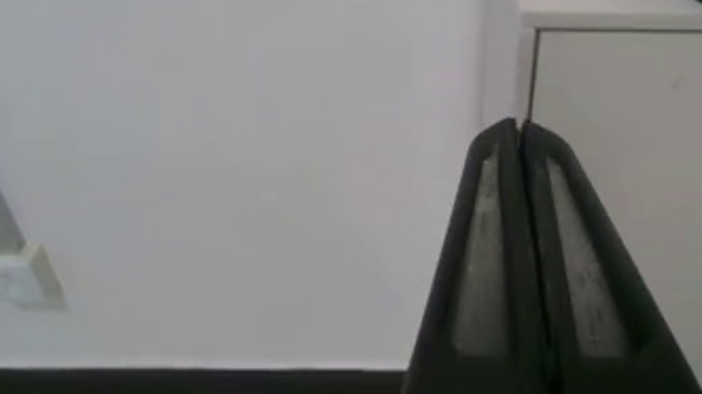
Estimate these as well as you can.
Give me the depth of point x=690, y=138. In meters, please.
0.428 meters
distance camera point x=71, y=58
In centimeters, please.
79.3 centimeters
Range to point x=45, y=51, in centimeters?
79.0 centimeters
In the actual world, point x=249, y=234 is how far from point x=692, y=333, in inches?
22.4 inches
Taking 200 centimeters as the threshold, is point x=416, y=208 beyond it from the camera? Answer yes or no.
No
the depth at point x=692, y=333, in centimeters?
55.5 centimeters
